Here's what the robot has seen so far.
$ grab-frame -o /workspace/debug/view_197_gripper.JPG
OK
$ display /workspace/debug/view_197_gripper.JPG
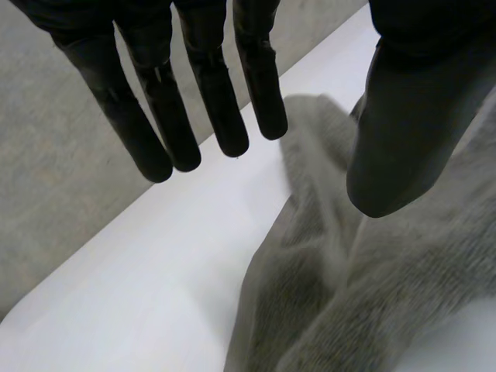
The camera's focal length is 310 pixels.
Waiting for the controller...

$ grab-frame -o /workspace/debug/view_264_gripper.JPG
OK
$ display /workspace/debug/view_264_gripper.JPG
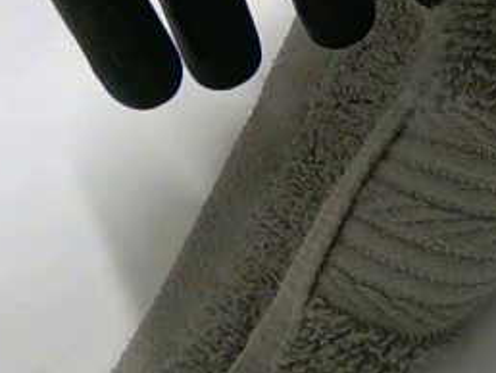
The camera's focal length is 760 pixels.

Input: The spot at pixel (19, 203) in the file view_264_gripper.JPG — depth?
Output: 239 millimeters
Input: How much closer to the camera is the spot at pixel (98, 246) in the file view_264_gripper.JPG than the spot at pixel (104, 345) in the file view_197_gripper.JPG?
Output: 116 millimeters
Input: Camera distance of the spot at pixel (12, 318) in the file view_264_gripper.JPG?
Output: 209 millimeters
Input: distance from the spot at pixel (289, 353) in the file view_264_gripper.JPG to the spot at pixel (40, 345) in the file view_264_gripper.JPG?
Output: 77 millimeters
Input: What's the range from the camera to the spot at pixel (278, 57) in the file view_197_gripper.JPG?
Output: 781 millimeters
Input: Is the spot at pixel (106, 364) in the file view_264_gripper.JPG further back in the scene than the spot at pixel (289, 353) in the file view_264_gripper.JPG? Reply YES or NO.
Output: YES
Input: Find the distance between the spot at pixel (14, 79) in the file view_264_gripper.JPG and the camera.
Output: 294 millimeters
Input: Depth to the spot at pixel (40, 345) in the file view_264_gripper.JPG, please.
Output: 198 millimeters
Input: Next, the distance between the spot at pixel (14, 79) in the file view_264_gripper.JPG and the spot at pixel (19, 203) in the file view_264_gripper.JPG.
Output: 73 millimeters
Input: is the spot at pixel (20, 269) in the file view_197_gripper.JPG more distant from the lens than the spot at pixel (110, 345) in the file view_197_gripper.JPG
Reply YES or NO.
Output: YES
